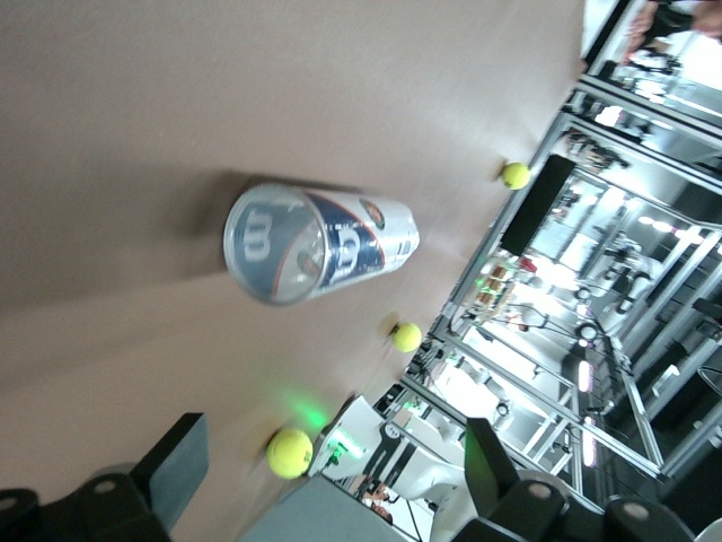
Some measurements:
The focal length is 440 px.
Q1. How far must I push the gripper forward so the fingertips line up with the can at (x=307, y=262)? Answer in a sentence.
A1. The remaining forward travel before the fingers are even with the can at (x=307, y=262) is 11.4 cm.

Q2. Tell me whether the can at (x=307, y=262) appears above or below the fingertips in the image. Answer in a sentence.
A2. In the image, the can at (x=307, y=262) is above the fingertips.

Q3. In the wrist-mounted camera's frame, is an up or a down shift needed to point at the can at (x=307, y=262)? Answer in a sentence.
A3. In the wrist camera frame, the gripper points at the can at (x=307, y=262) by going up.

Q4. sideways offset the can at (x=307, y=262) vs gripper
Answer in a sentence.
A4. Centering the tool tip on the can at (x=307, y=262) calls for a sideways translation of 2.5 cm to the left.

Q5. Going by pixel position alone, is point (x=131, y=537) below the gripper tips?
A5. Yes.

